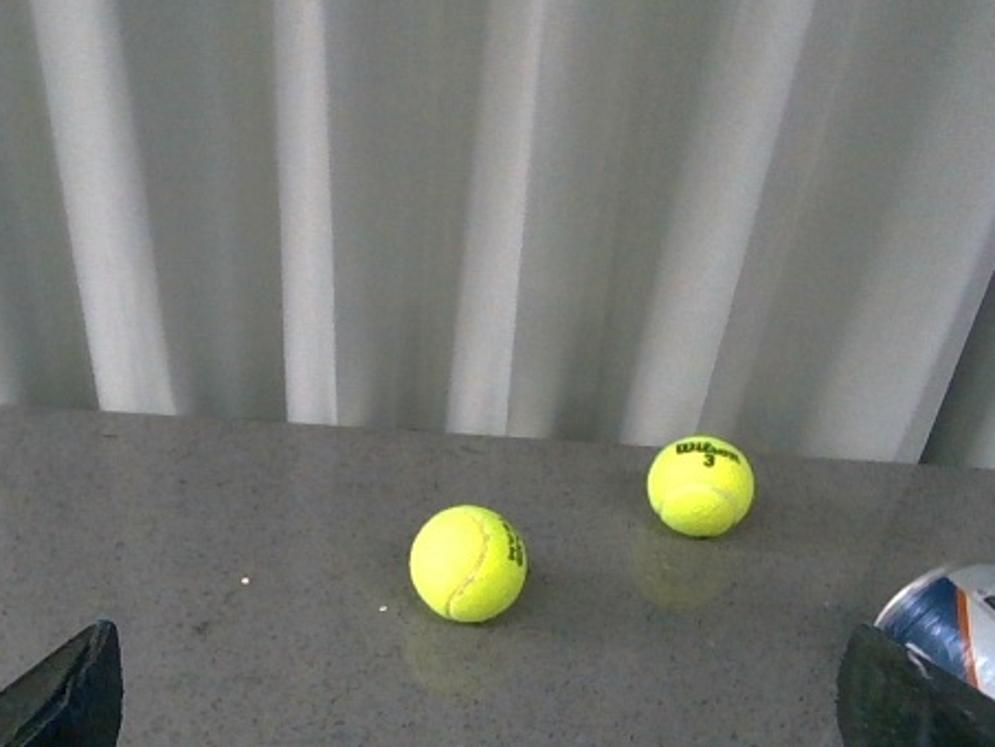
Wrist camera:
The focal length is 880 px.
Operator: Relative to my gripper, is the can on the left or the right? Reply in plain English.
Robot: Right, that's it.
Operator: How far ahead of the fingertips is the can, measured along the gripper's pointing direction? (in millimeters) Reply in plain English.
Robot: Still 226 millimeters.
